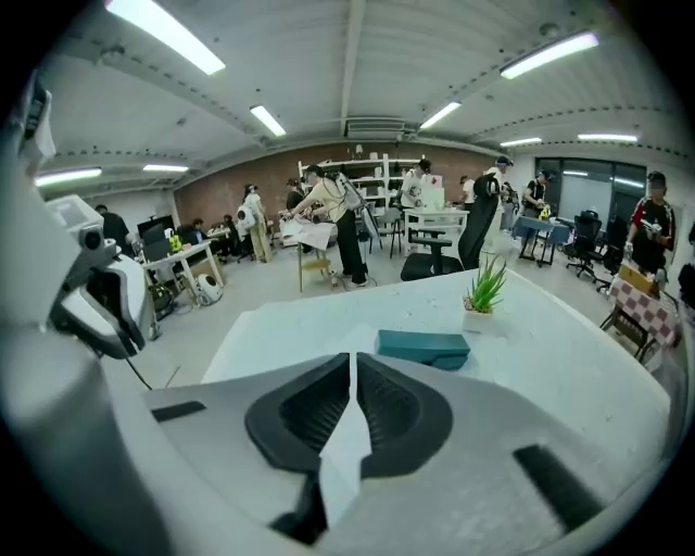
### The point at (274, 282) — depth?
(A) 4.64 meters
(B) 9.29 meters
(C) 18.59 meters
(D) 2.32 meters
(D)

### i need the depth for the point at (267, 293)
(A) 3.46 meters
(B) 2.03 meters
(B)

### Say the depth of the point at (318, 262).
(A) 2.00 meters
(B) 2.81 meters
(A)

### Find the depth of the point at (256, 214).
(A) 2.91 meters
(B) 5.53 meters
(A)

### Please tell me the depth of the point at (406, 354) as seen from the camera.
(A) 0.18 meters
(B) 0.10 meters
(A)

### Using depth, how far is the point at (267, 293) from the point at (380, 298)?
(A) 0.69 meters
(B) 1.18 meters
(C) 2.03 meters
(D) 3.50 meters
(C)

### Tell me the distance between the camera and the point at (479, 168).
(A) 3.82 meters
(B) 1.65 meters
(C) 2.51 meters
(A)

